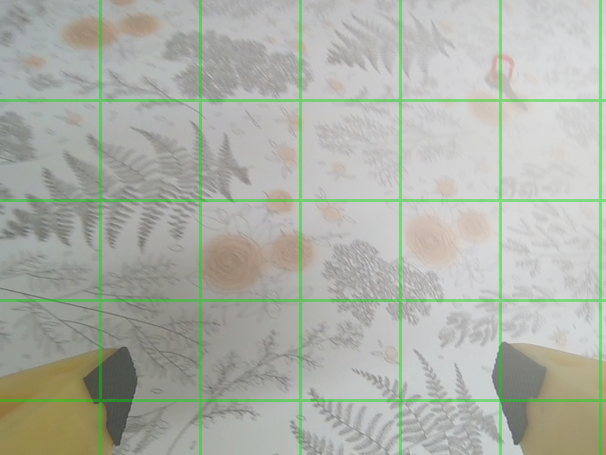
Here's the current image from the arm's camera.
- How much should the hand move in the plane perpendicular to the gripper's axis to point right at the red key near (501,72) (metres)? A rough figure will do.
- 0.20 meters right, 0.05 meters up.
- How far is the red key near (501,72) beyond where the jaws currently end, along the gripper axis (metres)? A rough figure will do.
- 0.35 meters.
